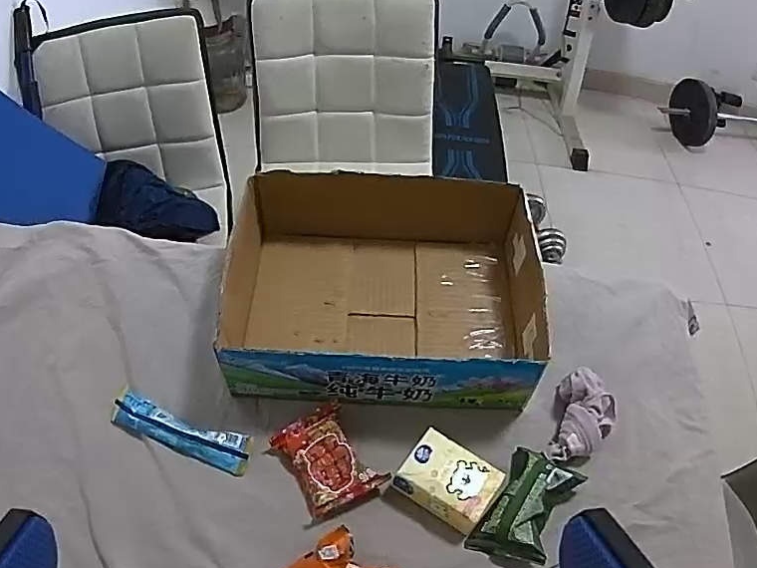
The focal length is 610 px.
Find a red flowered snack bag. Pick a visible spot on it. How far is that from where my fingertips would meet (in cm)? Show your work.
Where the fingertips would meet: pixel (305, 492), depth ≈ 13.1 cm
Red flowered snack bag: pixel (315, 448), depth ≈ 62.0 cm
Ahead = object depth − fingertip depth = 62.0 − 13.1 = 48.9 cm
Right of the fingertips ≈ 0.9 cm
Down from the fingertips ≈ 8.4 cm
Straight-line distance = √(ahead² + right² + down²) = √(48.9² + 0.9² + 8.4²) = 49.6 cm
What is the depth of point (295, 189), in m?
0.73
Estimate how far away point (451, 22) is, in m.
2.09
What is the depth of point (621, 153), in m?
2.03
